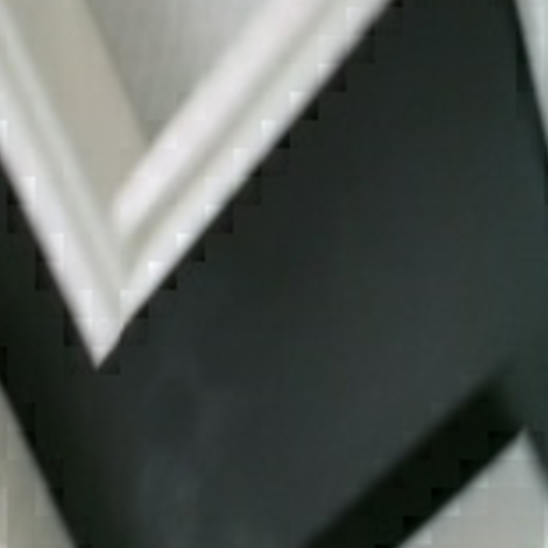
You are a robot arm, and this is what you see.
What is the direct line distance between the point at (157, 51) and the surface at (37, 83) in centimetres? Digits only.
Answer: 5.7
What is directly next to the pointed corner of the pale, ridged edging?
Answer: A smooth, dark surface is directly next to the pointed corner.
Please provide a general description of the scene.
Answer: The photo is a blurry, tilted close-up dominated by a smooth, dark surface. A pale, ridged edging forms a pointed corner at the upper left, and other light areas appear along the borders of the view.
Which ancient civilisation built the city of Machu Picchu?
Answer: The Inca civilisation
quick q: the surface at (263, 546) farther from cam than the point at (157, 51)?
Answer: Yes.
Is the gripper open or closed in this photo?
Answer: Cannot be determined; no gripper is visible.
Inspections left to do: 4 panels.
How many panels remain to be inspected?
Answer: 4 panels
